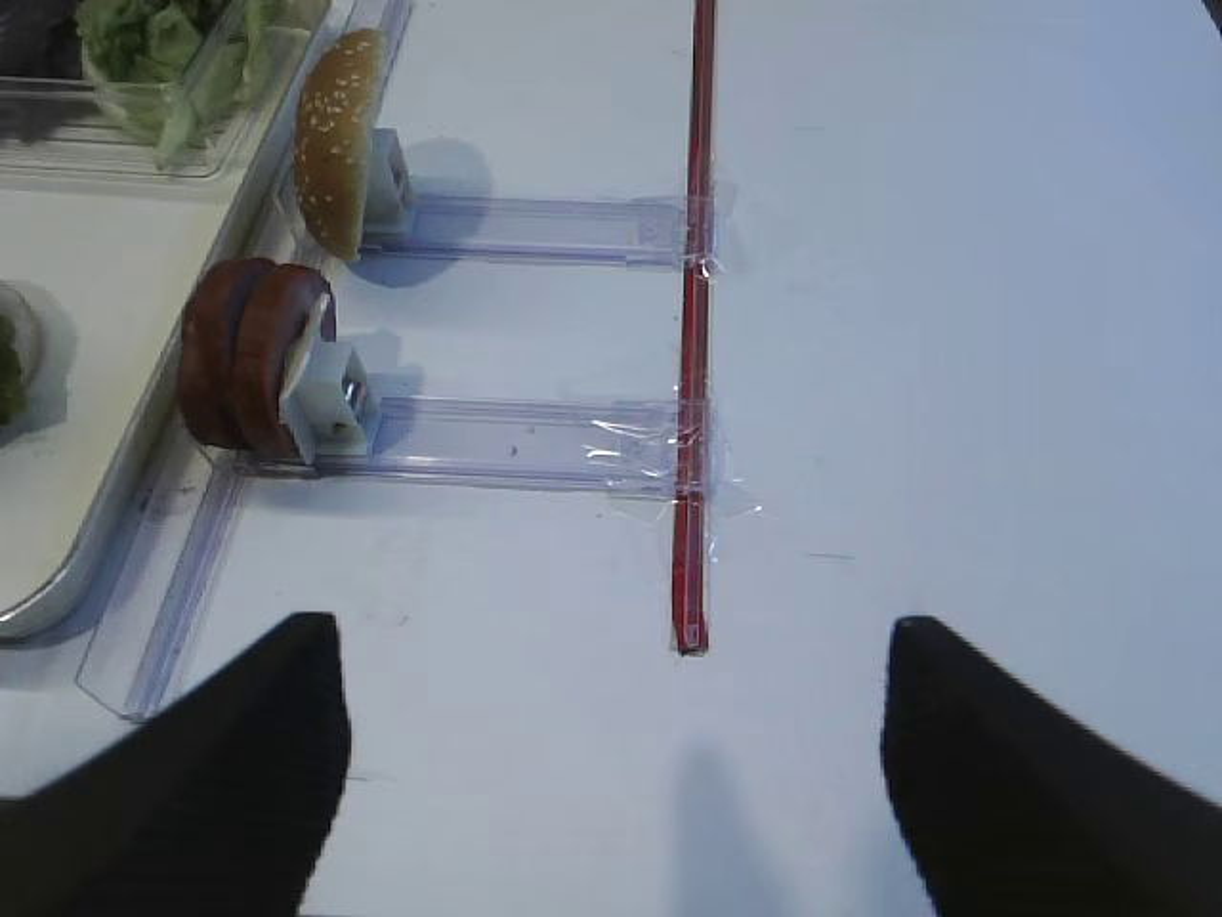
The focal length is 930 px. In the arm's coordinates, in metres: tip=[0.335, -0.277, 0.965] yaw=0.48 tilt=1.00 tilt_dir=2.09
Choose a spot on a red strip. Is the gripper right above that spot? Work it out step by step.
Red strip: at (694, 358)
Spot straight below the gripper: (645, 909)
Gap right in the image ≈ 0.022 m
Gap up in the image ≈ 0.194 m
Image right, in the arm's axes = (cos(yaw), sin(yaw)) = (cos(0.48), sin(0.48)) = (0.887, 0.462)
Image up, in the arm's axes = (-sin(yaw), cos(yaw)) = (-0.462, 0.887)
Move = gap right × image right + gap up × image up = 0.022 × (0.887, 0.462) + 0.194 × (-0.462, 0.887) = (-0.070, 0.182) m
Target = tip + move = (0.335, -0.277) + (-0.070, 0.182) = (0.265, -0.095) m
Length of the move = √((-0.070)² + 0.182²) = 0.195 m
Lined up (within 0.02 m)? 0.195 ≥ 0.02, so no
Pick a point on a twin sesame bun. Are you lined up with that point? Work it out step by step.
Twin sesame bun: at (337, 106)
Spot straight below the gripper: (645, 909)
Gap right in the image ≈ -0.103 m
Gap up in the image ≈ 0.241 m
Image right, in the arm's axes = (cos(yaw), sin(yaw)) = (cos(0.48), sin(0.48)) = (0.887, 0.462)
Image up, in the arm's axes = (-sin(yaw), cos(yaw)) = (-0.462, 0.887)
Move = gap right × image right + gap up × image up = -0.103 × (0.887, 0.462) + 0.241 × (-0.462, 0.887) = (-0.203, 0.166) m
Target = tip + move = (0.335, -0.277) + (-0.203, 0.166) = (0.132, -0.111) m
Length of the move = √((-0.203)² + 0.166²) = 0.262 m
Lined up (within 0.02 m)? 0.262 ≥ 0.02, so no
